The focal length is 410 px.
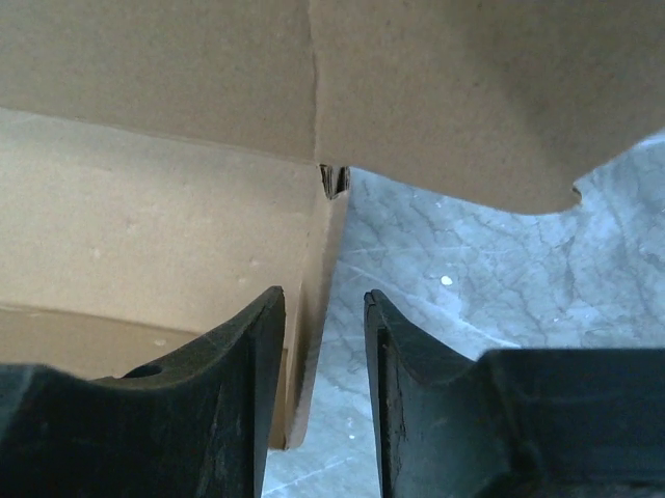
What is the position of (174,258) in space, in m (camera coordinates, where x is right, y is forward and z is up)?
(-0.066, 0.162, -0.005)

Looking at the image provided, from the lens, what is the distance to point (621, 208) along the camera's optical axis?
0.15 meters

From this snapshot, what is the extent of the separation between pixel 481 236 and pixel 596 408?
0.13m

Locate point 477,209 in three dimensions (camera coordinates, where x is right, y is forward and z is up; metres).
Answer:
(0.051, 0.153, 0.014)

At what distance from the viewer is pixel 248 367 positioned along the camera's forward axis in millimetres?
92

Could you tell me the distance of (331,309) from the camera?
0.17m

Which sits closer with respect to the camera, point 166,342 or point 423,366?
point 423,366

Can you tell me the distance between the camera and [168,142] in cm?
14.5

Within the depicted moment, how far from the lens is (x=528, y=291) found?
0.538ft

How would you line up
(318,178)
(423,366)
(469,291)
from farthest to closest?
(469,291) > (318,178) > (423,366)

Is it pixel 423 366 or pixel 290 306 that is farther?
pixel 290 306

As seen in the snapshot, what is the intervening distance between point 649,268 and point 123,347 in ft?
0.70

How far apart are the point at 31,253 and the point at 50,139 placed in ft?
0.16

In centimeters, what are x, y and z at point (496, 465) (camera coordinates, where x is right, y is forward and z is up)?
(1.4, 3.7, -2.0)

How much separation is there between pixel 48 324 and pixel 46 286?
16 mm

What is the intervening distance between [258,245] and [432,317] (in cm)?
7.8

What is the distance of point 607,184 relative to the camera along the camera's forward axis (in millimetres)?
146

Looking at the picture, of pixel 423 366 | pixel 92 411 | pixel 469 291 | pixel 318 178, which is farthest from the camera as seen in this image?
pixel 469 291

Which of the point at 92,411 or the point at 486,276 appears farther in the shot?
the point at 486,276

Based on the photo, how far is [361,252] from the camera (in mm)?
163

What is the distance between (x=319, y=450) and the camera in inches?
8.15

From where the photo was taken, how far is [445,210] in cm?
15.4
